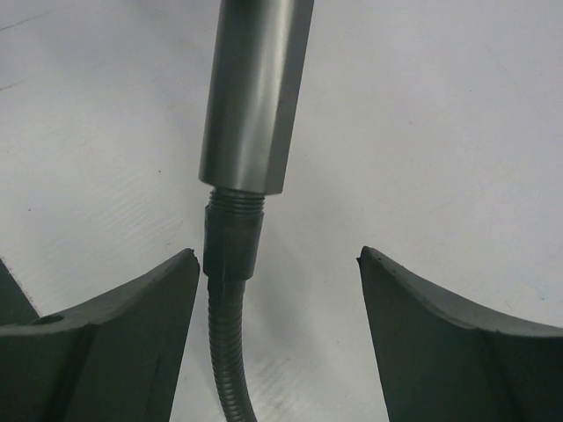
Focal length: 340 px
**Please report the distance between the lens and the hose fitting at [232, 236].
1) 260 millimeters
2) 563 millimeters
3) 120 millimeters**
3) 120 millimeters

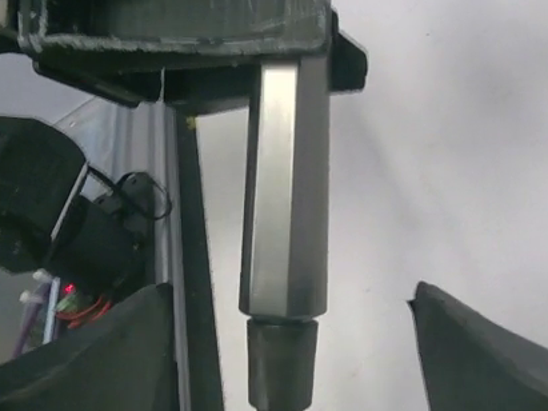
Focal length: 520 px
**Please report the distance between the lens and the point at [400, 239].
1) 181 millimeters
2) 304 millimeters**
2) 304 millimeters

